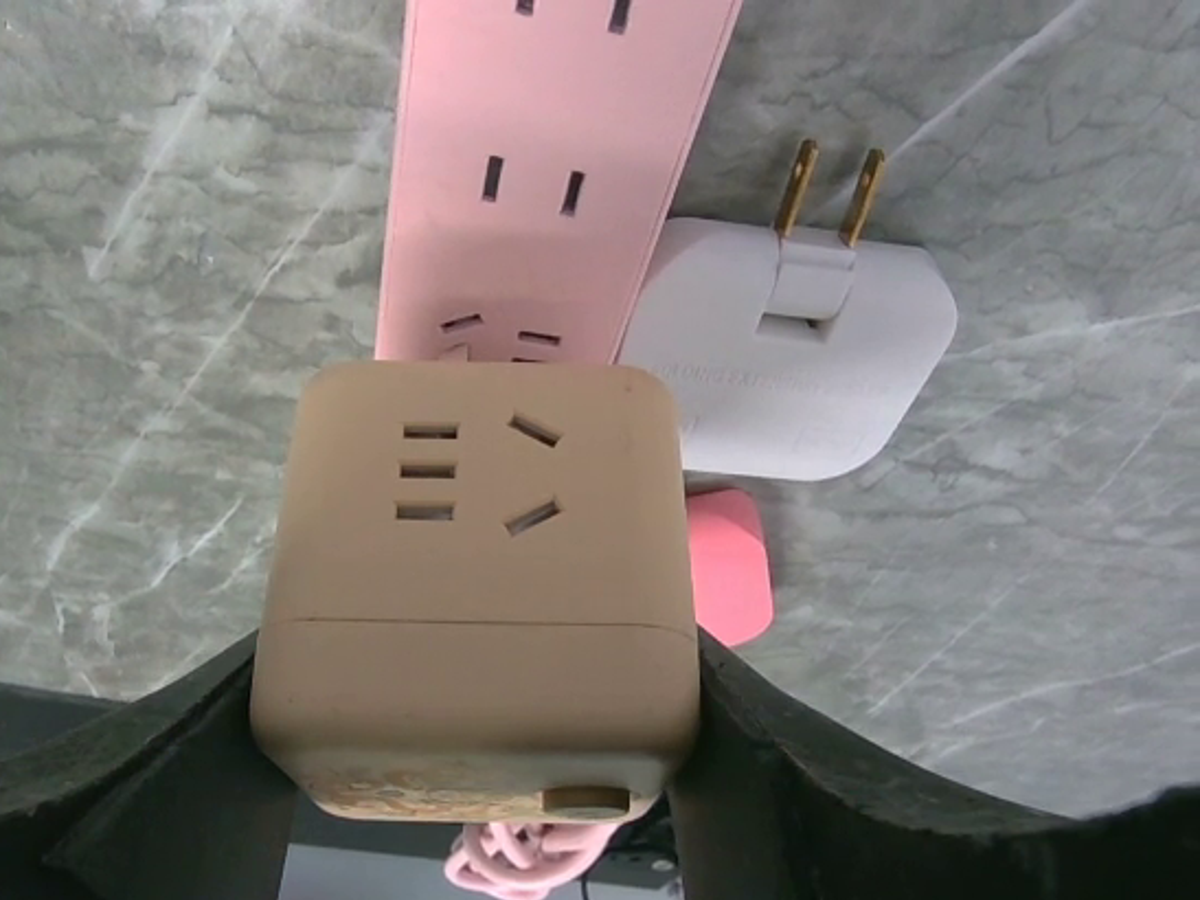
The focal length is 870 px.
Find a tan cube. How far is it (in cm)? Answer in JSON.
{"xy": [479, 552], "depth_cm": 11.0}
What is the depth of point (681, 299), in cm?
16.2
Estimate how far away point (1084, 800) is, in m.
0.39
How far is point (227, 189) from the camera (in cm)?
16.4
